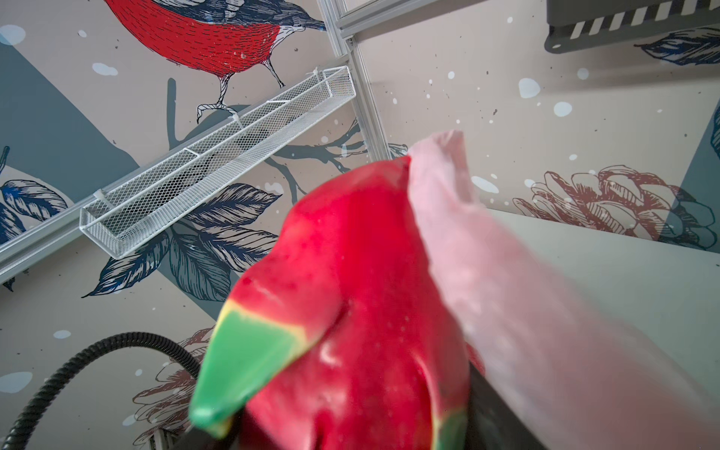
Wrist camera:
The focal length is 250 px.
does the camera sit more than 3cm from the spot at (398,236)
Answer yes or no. yes
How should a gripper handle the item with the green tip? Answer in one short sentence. Grip it gently around its body and avoid pulling on the pointed green tip.
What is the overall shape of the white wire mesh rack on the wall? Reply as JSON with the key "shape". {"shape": "long, narrow rectangular tray"}
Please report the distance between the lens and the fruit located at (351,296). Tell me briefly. In camera coordinates, the fruit located at (351,296) has a depth of 6.3cm.
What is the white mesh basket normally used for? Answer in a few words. Holding small items
